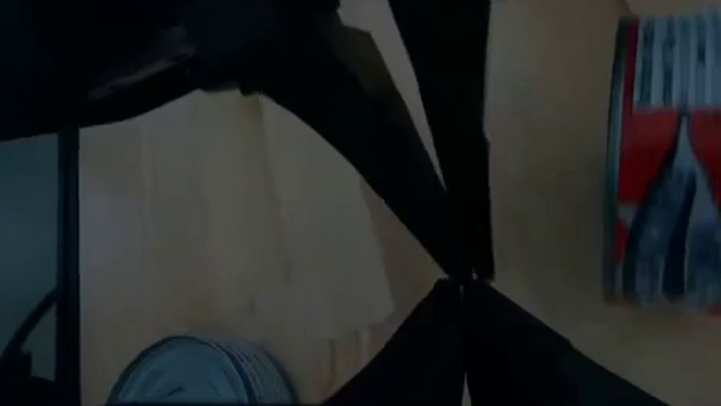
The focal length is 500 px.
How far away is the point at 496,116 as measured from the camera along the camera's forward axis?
217 mm

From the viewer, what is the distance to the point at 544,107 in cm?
20.7

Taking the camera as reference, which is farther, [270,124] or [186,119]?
[186,119]

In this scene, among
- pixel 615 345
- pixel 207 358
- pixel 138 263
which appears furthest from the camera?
pixel 138 263

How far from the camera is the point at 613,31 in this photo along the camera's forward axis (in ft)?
0.662

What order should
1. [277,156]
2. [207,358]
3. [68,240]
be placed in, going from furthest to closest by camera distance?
[68,240], [277,156], [207,358]

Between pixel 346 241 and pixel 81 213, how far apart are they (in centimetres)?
20.6

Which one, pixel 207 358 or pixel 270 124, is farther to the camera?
pixel 270 124

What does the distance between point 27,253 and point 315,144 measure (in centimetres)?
23.2

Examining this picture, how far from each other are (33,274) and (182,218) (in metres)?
0.131

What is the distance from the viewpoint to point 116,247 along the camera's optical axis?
317mm

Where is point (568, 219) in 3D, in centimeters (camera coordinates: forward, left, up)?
(18.9, -8.1, -0.7)

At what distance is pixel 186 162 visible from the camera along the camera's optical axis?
0.309 meters

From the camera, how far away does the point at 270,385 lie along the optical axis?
21.5cm

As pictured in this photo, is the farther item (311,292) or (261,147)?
(261,147)

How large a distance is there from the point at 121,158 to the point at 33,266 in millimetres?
94

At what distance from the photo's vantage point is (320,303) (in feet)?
0.767

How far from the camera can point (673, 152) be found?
0.103 meters

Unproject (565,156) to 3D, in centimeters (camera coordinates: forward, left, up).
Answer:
(19.7, -8.3, 1.9)

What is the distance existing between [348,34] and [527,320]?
0.080 metres

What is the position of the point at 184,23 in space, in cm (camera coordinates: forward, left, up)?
(10.7, 3.6, 3.7)

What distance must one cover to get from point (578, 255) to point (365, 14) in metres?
0.172

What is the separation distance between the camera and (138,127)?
34.3 cm
